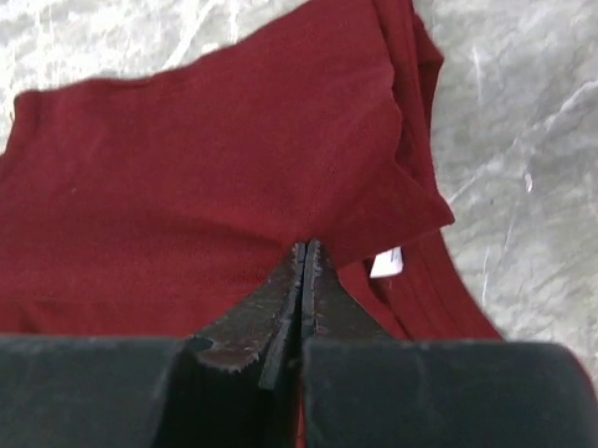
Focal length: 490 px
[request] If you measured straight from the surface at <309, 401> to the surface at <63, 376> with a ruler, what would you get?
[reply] Approximately 1.7 centimeters
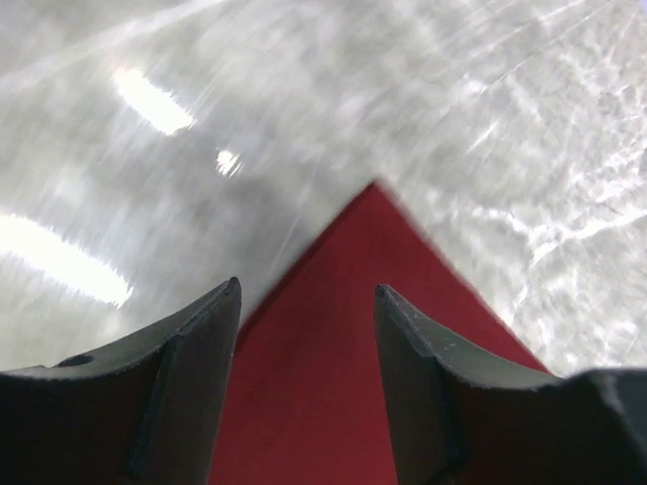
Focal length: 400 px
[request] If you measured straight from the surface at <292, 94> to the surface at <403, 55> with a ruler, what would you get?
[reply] Approximately 6.5 centimeters
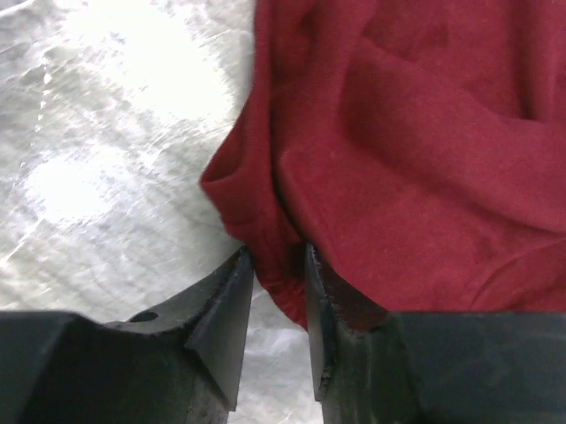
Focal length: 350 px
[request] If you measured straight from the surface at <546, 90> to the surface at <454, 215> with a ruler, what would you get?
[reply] Approximately 7.1 centimeters
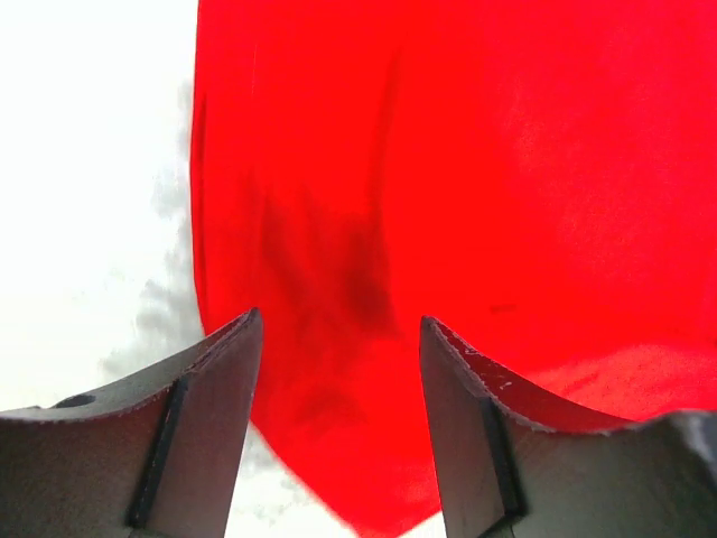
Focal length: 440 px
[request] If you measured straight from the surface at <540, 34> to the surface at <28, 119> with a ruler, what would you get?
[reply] Approximately 19.7 centimeters
